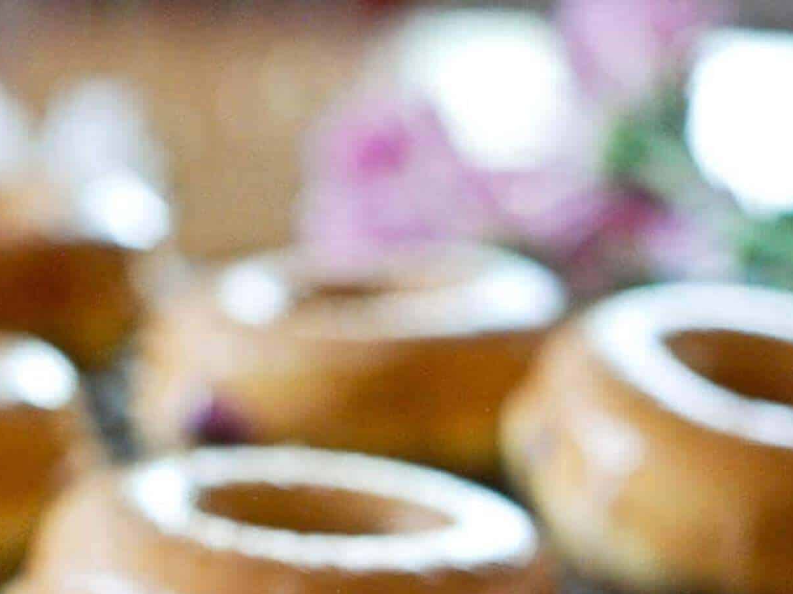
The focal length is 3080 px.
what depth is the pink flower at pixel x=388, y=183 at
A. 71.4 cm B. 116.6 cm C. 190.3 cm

A

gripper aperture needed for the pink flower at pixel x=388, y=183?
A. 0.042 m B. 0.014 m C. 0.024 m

A

